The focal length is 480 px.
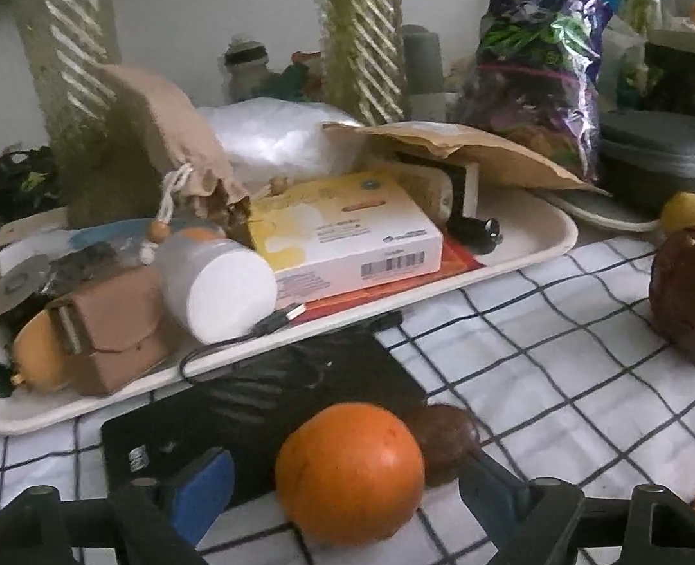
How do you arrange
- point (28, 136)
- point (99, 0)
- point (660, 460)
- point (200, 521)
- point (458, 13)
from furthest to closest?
point (458, 13), point (28, 136), point (99, 0), point (660, 460), point (200, 521)

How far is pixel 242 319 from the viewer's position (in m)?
0.242

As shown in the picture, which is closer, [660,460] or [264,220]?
[660,460]

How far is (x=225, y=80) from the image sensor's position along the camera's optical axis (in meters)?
0.699

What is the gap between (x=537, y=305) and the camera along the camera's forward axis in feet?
0.886

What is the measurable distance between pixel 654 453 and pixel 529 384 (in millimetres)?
72

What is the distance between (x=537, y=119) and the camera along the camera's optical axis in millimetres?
362

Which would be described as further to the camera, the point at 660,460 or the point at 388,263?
the point at 388,263

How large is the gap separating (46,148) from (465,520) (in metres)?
0.640

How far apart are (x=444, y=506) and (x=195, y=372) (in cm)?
13.1

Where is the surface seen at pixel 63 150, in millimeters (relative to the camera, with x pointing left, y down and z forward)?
(222, -111, 321)

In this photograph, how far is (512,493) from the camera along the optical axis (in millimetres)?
98

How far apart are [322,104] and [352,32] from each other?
0.232ft

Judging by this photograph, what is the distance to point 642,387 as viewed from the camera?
0.209 meters

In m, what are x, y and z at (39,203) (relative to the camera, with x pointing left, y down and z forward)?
(0.342, -0.099, 0.453)

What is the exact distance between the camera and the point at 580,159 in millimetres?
353

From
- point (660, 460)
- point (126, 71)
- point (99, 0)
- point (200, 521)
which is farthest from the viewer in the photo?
point (99, 0)

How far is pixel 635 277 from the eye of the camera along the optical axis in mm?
291

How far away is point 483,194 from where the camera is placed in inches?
15.00

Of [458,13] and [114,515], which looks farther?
[458,13]

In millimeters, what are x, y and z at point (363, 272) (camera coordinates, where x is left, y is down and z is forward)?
(-9, -6, 280)

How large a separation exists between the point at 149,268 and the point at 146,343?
3.9 cm

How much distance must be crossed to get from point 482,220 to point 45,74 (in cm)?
35.6
